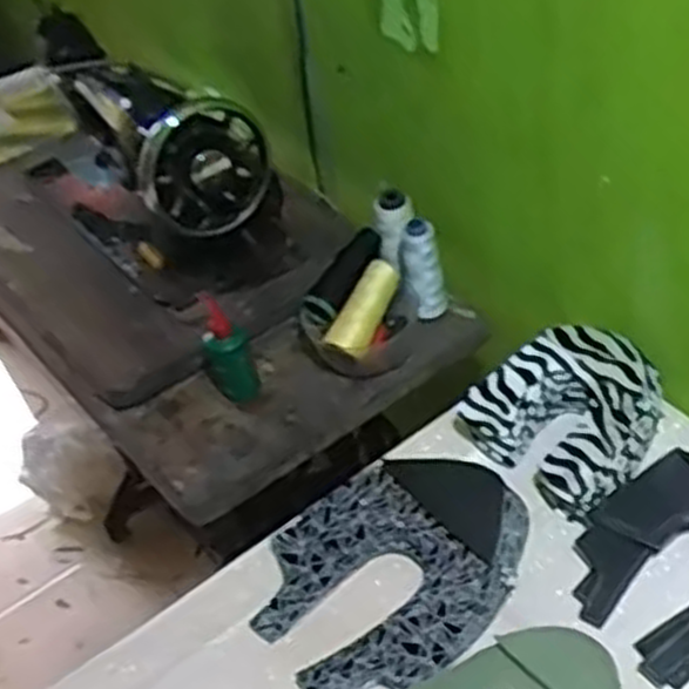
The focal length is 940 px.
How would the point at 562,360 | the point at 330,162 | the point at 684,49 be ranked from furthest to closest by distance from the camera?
the point at 330,162 → the point at 562,360 → the point at 684,49

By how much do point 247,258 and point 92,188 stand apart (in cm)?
32.0

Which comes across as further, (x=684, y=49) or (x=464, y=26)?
(x=464, y=26)

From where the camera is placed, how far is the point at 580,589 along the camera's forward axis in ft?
2.502

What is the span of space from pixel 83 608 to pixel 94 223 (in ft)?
2.795

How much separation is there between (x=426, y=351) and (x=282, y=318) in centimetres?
16.2

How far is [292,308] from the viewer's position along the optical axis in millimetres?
1063

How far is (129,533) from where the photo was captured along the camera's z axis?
1.803 m

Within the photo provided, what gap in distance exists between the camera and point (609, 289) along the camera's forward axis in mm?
922

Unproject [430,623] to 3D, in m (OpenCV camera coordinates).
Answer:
(0.069, 0.229, 0.746)

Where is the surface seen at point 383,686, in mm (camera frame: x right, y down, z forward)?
(30, 274, 729)

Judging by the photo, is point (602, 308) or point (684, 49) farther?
point (602, 308)

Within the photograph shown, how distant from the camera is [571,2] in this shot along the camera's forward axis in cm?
79.9

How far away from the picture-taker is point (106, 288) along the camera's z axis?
3.695 feet

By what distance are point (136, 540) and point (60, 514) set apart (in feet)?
0.503

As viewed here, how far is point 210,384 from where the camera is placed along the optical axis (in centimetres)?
103.4

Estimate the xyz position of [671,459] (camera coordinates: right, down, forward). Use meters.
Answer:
(0.290, 0.101, 0.795)

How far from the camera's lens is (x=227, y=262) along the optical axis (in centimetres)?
110.2

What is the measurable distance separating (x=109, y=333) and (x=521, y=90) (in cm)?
53.9

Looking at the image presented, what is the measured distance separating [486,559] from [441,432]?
19.7 centimetres

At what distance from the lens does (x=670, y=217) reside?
2.621 ft

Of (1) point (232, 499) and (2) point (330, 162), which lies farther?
(2) point (330, 162)

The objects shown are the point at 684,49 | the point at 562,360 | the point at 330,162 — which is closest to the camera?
the point at 684,49
